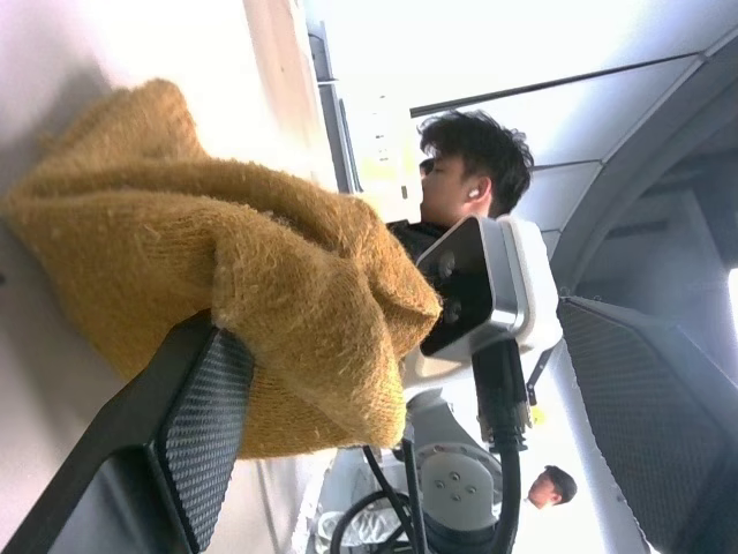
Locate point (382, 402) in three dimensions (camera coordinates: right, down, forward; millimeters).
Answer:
(3, 25, 93)

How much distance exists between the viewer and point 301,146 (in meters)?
0.42

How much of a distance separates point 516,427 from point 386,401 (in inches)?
2.55

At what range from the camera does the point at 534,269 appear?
0.483 ft

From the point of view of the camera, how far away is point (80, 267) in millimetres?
84

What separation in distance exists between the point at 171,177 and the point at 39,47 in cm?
5.7

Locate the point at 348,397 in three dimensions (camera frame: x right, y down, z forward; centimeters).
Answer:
(-0.4, 2.2, 8.7)

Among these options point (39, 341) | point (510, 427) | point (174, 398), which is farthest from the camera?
point (510, 427)

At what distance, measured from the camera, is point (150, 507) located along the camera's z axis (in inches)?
2.38

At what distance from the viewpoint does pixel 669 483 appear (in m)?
0.07

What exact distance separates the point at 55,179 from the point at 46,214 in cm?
1.0

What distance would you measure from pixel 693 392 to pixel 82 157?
0.12 metres

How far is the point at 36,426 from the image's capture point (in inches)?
3.53

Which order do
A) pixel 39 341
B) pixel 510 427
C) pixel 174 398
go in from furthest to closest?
pixel 510 427, pixel 39 341, pixel 174 398

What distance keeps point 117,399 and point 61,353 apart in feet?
0.15

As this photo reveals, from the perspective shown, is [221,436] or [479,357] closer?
[221,436]

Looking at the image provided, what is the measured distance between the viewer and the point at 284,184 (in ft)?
0.30

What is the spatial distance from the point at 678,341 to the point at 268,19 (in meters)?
0.41

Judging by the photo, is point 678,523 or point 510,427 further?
point 510,427

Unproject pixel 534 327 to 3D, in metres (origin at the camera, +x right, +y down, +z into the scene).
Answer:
(0.051, 0.014, 0.140)

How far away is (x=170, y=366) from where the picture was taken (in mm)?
68

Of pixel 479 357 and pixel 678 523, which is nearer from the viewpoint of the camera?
pixel 678 523

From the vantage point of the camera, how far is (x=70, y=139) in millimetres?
101
